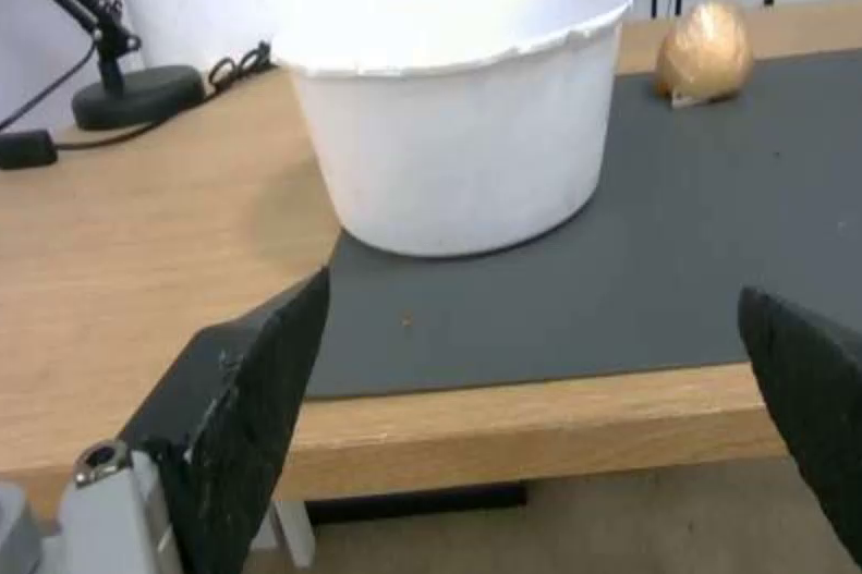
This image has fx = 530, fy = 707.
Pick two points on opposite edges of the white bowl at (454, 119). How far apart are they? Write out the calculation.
Physical size ≈ 17.0 cm
Edges: (314, 145), (610, 91)
Size in the image = √((610 − 314)² + (145 − 91)²) = 301 px
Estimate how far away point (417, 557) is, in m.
1.160
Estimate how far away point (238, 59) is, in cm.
81.6
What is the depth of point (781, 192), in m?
0.327
